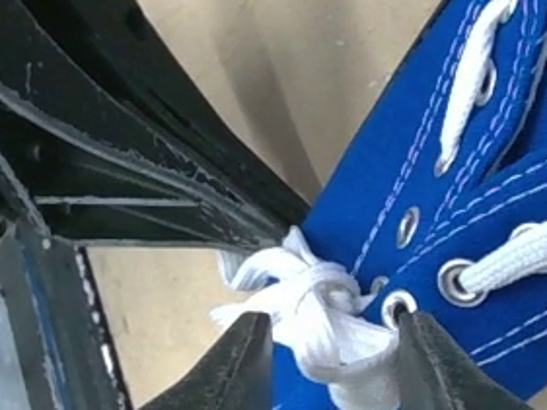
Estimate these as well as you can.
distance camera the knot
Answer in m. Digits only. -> 0.183
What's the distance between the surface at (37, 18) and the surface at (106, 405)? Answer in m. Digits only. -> 0.243
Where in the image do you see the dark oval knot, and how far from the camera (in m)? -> not in this picture
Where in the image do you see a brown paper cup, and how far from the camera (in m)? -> no brown paper cup in view
